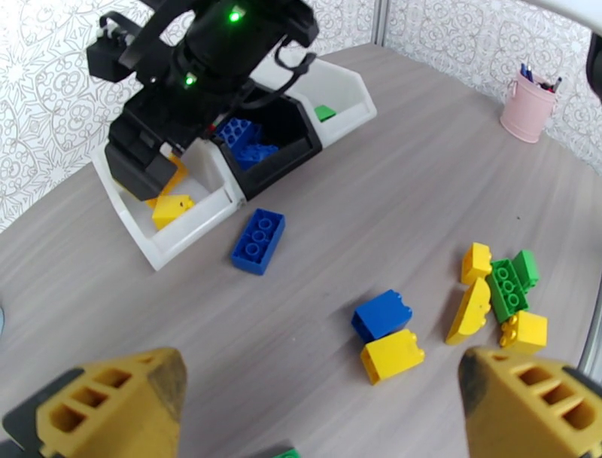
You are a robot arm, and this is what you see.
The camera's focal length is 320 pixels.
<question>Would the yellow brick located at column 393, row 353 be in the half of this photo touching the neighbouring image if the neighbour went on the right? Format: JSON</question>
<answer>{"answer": "yes"}</answer>
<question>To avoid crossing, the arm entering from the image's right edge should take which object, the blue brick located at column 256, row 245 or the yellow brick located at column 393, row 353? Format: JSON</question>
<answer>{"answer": "the yellow brick"}</answer>
